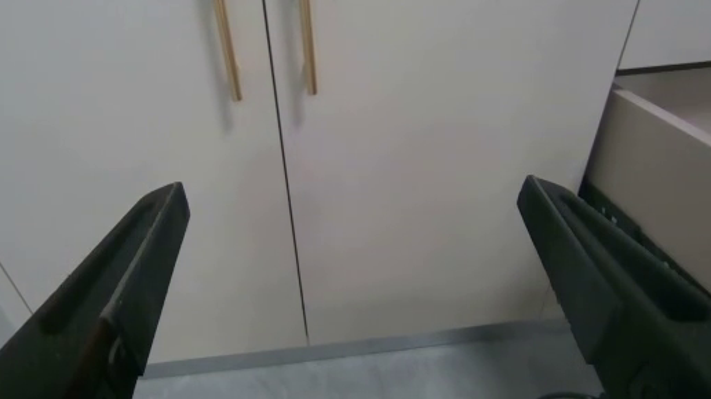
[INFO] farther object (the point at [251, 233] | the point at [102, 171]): The point at [251, 233]
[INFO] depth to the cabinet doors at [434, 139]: 59.3 centimeters
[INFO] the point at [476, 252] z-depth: 71.4 centimeters
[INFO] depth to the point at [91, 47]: 46.4 centimeters
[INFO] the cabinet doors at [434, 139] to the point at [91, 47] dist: 41.2 centimeters
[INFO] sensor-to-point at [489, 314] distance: 80.1 centimeters
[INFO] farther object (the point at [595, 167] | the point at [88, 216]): The point at [595, 167]
